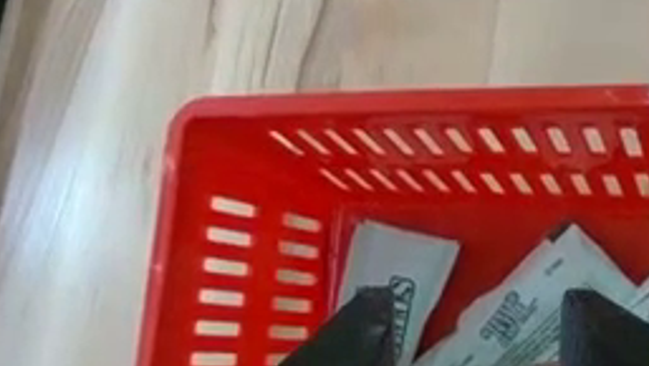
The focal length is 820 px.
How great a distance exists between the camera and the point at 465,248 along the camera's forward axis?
20.0cm

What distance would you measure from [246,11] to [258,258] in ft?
0.288

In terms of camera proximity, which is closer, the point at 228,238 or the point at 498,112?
the point at 498,112

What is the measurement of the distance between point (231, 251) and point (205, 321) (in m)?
0.017

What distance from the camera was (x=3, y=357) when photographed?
26.9 centimetres

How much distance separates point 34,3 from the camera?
29.2 cm

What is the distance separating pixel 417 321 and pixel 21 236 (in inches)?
5.66

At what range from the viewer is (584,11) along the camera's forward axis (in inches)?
7.96

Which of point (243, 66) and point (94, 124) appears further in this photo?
point (94, 124)

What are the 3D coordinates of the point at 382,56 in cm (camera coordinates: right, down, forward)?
(1.7, -3.5, 22.7)

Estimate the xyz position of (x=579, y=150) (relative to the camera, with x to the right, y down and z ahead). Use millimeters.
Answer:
(51, -7, 160)

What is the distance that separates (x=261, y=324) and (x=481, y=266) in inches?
2.16

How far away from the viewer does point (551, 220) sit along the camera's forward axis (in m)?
0.191

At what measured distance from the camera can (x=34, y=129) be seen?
0.922 ft

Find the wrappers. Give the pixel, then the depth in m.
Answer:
(503, 339), 0.184 m

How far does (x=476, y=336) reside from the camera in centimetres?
18.8

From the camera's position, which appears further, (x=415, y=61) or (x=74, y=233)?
(x=74, y=233)

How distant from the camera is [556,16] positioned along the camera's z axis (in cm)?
20.6
